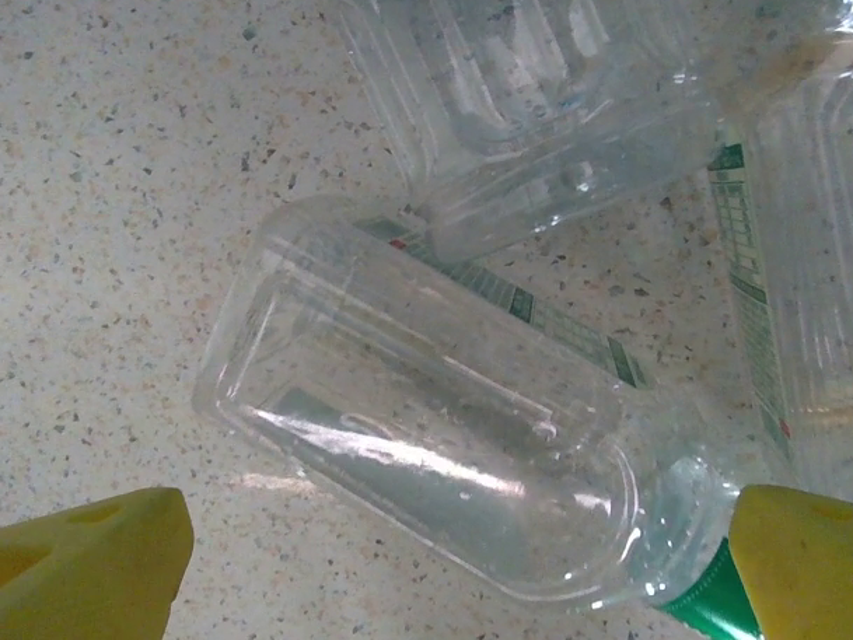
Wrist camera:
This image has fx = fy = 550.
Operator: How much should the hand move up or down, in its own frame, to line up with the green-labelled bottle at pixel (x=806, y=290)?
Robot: Up 1.4 cm.
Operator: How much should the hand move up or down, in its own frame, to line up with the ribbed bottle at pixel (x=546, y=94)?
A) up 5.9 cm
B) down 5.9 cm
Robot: A)
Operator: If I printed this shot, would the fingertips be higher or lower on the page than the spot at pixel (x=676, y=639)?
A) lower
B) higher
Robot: B)
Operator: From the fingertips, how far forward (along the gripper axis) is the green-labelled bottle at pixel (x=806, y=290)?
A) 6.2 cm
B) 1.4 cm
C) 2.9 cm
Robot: A)
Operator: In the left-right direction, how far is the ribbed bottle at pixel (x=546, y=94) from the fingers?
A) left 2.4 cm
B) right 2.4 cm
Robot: B)
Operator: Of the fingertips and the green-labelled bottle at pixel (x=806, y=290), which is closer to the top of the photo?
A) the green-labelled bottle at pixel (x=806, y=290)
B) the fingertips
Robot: A)
